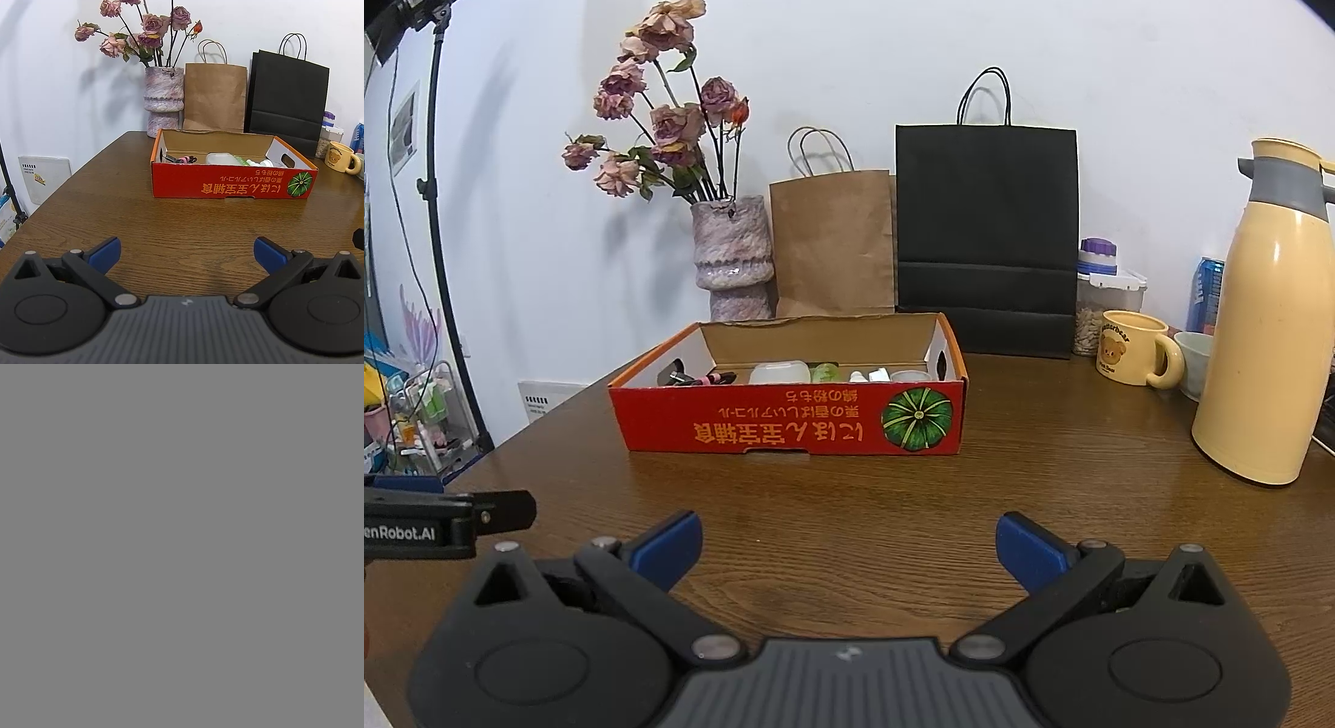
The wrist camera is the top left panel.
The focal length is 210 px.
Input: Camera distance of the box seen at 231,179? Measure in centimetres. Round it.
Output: 37 cm
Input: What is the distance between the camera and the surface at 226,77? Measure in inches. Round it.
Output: 25 in
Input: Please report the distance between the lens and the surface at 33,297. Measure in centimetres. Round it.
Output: 5 cm
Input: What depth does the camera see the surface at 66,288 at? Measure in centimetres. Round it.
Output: 6 cm
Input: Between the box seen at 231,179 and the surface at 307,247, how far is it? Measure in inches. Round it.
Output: 7 in
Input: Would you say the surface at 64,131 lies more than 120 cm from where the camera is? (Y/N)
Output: N
